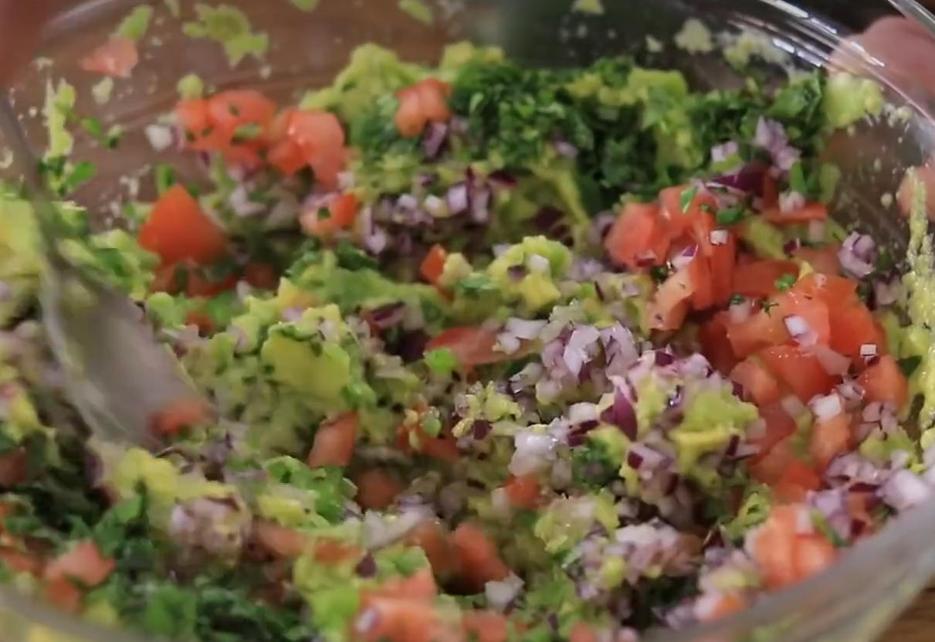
breadth of the red tomato piece near (182, 230): 1.6 centimeters
